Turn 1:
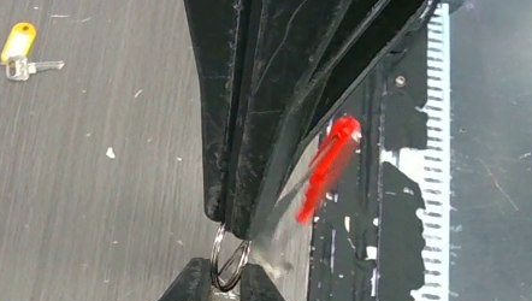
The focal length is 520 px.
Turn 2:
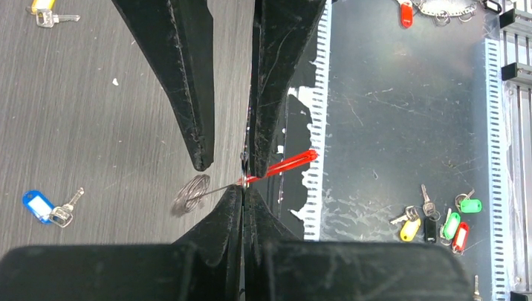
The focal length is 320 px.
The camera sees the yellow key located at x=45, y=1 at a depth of 41.1 cm.
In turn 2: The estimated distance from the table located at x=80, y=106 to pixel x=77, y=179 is 9.6 cm.
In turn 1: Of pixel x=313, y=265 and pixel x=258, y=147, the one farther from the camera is pixel x=313, y=265.
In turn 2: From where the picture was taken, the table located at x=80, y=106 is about 41.1 cm away.
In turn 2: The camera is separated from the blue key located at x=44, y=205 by 37.8 cm.
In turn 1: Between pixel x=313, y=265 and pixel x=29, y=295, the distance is 24.6 cm.
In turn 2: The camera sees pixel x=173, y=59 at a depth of 9.4 cm.
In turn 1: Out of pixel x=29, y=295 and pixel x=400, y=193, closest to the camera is pixel x=29, y=295.
